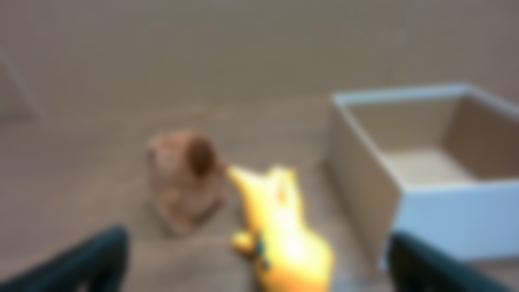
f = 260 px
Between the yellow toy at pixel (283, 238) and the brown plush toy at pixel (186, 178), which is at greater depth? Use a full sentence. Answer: From the camera's viewpoint, the farther of the yellow toy at pixel (283, 238) and the brown plush toy at pixel (186, 178) is the brown plush toy.
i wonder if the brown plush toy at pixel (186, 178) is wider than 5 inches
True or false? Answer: false
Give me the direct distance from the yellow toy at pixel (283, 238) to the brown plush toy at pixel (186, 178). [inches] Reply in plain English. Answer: Straight-line distance, the yellow toy at pixel (283, 238) to the brown plush toy at pixel (186, 178): 4.4 inches.
